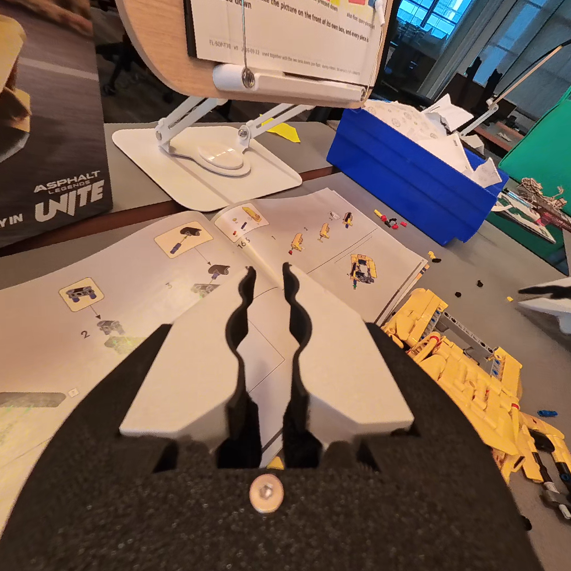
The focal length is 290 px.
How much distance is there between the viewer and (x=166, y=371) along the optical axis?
75 mm

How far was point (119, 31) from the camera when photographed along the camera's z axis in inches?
89.57

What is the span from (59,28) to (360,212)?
388 mm

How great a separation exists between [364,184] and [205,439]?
1.764ft

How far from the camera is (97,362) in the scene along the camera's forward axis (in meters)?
0.171

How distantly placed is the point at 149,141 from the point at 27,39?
215 millimetres

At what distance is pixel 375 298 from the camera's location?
12.71 inches

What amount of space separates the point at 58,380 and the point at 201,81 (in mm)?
220

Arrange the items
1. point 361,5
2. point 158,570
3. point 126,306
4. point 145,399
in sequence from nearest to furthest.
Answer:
point 158,570 < point 145,399 < point 126,306 < point 361,5

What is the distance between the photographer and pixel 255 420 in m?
0.179

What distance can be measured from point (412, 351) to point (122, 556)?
0.214 metres

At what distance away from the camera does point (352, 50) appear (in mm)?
327

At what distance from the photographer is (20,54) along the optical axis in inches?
5.95

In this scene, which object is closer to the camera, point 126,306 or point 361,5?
point 126,306

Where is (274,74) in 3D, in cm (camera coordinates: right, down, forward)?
(-1.0, -17.8, 24.9)

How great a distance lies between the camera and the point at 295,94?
0.860 ft

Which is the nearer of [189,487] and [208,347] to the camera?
[189,487]

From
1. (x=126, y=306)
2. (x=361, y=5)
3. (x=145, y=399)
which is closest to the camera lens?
(x=145, y=399)

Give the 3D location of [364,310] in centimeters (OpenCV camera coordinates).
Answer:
(8.2, 2.7, 30.0)

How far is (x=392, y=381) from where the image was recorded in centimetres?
7.5

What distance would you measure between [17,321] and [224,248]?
145 millimetres

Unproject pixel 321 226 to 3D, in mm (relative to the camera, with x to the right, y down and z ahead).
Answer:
(47, -76, 383)

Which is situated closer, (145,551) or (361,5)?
(145,551)
